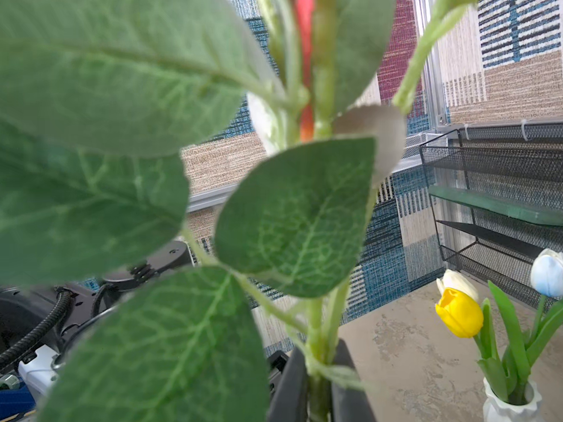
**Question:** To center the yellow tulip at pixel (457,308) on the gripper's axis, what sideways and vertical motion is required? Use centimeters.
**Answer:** right 12.1 cm, down 11.0 cm

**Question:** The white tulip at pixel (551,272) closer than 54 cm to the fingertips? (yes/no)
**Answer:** yes

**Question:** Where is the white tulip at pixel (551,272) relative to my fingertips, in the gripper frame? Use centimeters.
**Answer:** right 22.8 cm, down 10.3 cm, forward 16.4 cm

